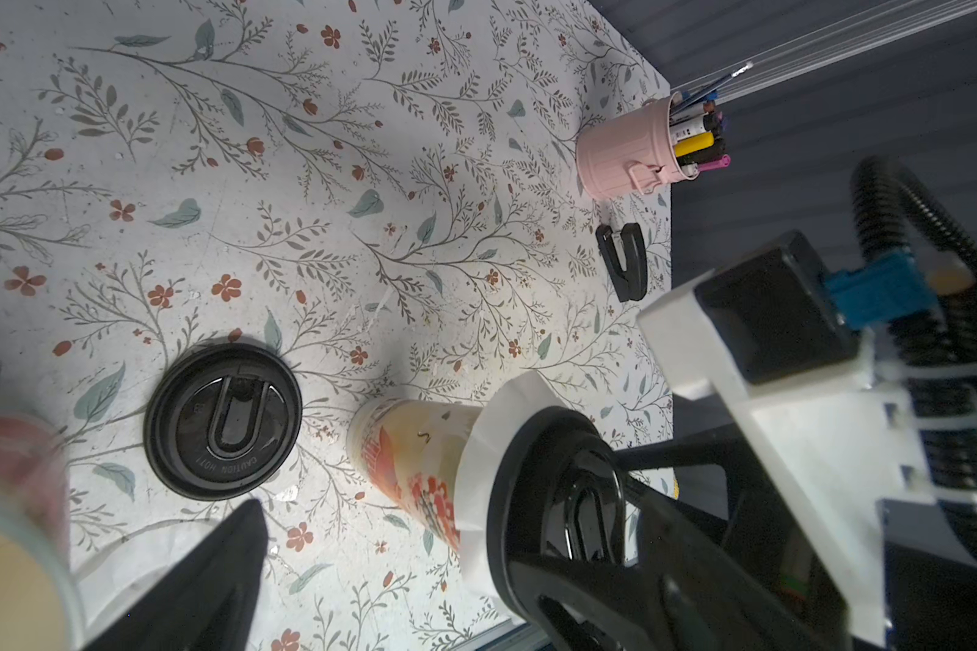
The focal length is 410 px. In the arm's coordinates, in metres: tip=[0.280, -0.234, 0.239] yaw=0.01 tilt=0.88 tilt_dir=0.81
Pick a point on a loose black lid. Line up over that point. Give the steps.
Loose black lid: at (222, 419)
Spot straight below the gripper: (230, 406)
Error right in the image ≈ -0.004 m
Error up in the image ≈ -0.008 m
Image right, in the arm's axes = (cos(yaw), sin(yaw)) = (cos(0.01), sin(0.01)) = (1.000, 0.010)
Image up, in the arm's axes = (-sin(yaw), cos(yaw)) = (-0.010, 1.000)
Move = error right × image right + error up × image up = -0.004 × (1.000, 0.010) + (-0.008) × (-0.010, 1.000) = (-0.004, -0.008) m
Target = tip + move = (0.280, -0.234) + (-0.004, -0.008) = (0.276, -0.242) m
Distance to move = √((-0.004)² + (-0.008)²) = 0.009 m
Lined up already (within 0.02 m)? 0.009 < 0.02, so yes
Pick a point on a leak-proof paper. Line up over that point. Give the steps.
Leak-proof paper: at (480, 476)
Spot straight below the gripper: (230, 406)
Error right in the image ≈ 0.062 m
Error up in the image ≈ -0.017 m
Image right, in the arm's axes = (cos(yaw), sin(yaw)) = (cos(0.01), sin(0.01)) = (1.000, 0.010)
Image up, in the arm's axes = (-sin(yaw), cos(yaw)) = (-0.010, 1.000)
Move = error right × image right + error up × image up = 0.062 × (1.000, 0.010) + (-0.017) × (-0.010, 1.000) = (0.062, -0.016) m
Target = tip + move = (0.280, -0.234) + (0.062, -0.016) = (0.342, -0.250) m
Distance to move = √(0.062² + (-0.016)²) = 0.064 m
Lined up already (within 0.02 m)? 0.064 ≥ 0.02, so no
